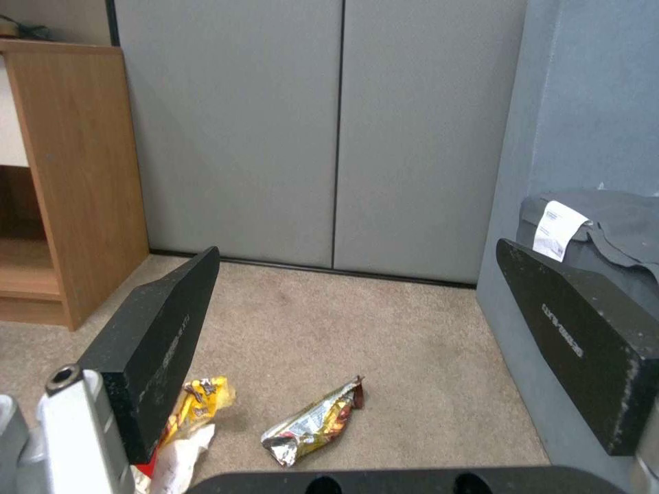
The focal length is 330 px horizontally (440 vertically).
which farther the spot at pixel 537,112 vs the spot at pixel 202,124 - The spot at pixel 202,124.
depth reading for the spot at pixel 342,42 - 69.2 cm.
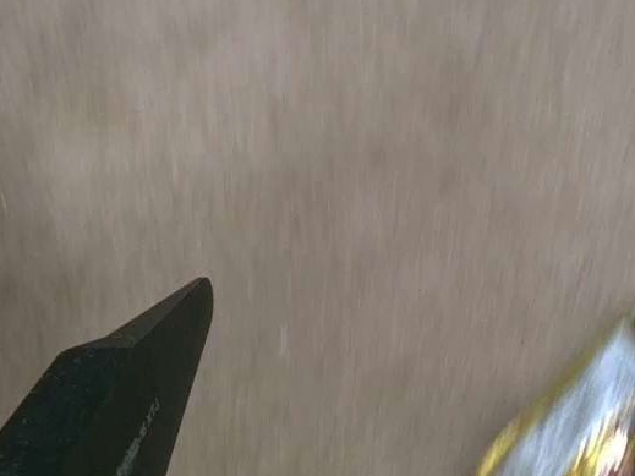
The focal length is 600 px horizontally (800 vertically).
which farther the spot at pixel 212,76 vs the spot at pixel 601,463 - The spot at pixel 212,76.
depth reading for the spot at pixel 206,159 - 36.9 cm.
